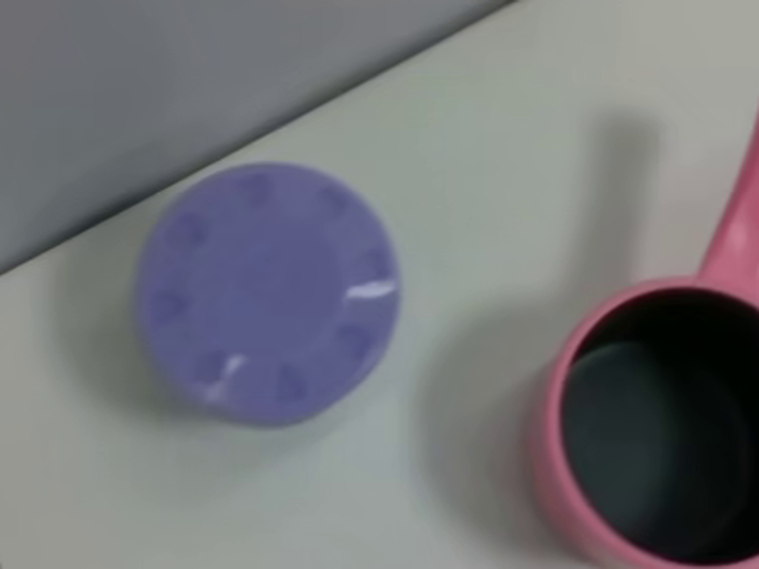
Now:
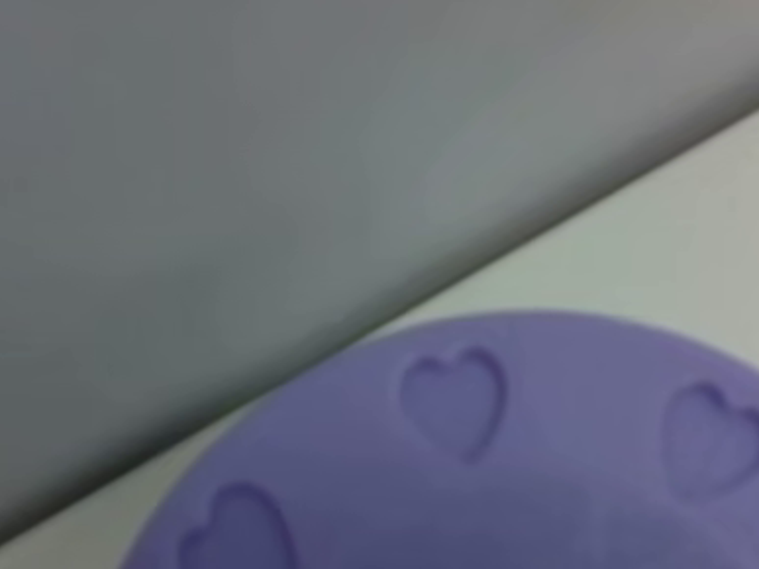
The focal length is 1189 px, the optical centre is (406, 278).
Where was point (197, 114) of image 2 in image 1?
[169, 112]
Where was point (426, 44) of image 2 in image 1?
[250, 84]
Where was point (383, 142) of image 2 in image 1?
[232, 115]
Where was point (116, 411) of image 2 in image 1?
[120, 211]
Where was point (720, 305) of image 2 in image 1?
[361, 181]
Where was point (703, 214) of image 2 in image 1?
[358, 144]
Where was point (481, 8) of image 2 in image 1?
[271, 72]
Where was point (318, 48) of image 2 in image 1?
[212, 90]
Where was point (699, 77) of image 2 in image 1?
[366, 80]
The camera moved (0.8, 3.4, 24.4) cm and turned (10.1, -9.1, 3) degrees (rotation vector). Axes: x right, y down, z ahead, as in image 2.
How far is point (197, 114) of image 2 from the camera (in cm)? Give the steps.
Match in image 1: (169, 112)
Lens distortion: small
Corrected for the turn = (169, 112) rotated by (-10.1, 9.1, -3) degrees = (360, 332)
Disparity in y = 332 - 114 = 218 px
Pixels from centre = 332 - 278 = 54 px
Depth = (focal length · move down - pixels from centre · move ahead) / disparity = (1189 · 3.4 - 54 · 24.4) / 218 = (4042.6 - 1317.6) / 218 = 2725 / 218 = 12.5 cm
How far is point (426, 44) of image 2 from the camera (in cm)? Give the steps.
Match in image 1: (250, 84)
Lens distortion: small
Corrected for the turn = (250, 84) rotated by (-10.1, 9.1, -3) degrees = (437, 300)
Disparity in y = 300 - 44 = 256 px
Pixels from centre = 300 - 278 = 22 px
Depth = (focal length · move down - pixels from centre · move ahead) / disparity = (1189 · 3.4 - 22 · 24.4) / 256 = (4042.6 - 536.8) / 256 = 3505.8 / 256 = 13.7 cm
